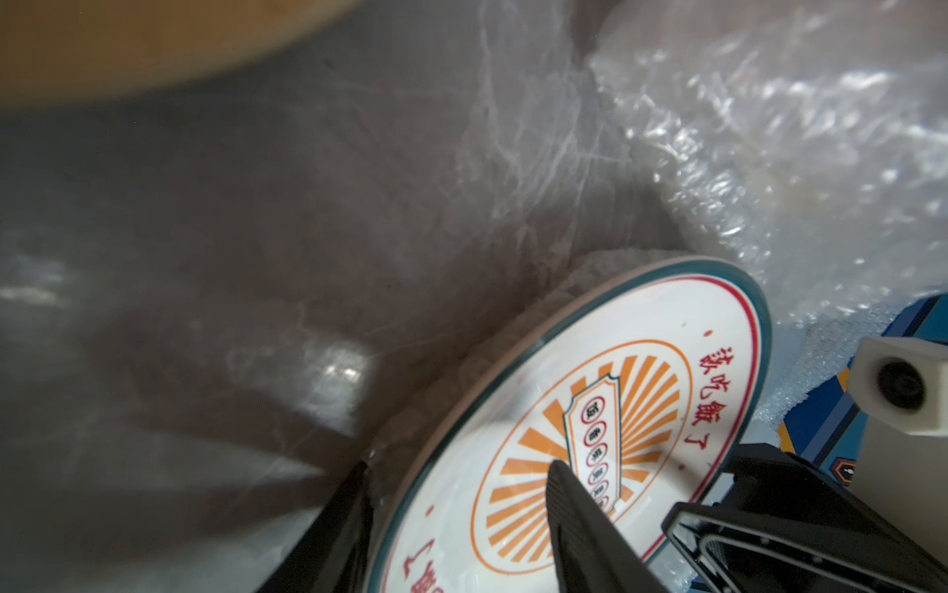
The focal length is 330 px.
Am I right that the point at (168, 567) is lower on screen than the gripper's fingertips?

Yes.

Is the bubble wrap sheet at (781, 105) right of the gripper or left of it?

My answer: right.

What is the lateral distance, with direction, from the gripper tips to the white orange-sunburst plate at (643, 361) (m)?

0.065 meters right, more or less.

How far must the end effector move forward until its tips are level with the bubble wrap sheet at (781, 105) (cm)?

1.0 centimeters or so.

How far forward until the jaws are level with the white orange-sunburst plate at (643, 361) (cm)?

About 3.3 centimeters along the axis.

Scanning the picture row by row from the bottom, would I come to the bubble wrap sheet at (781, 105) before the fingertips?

No.

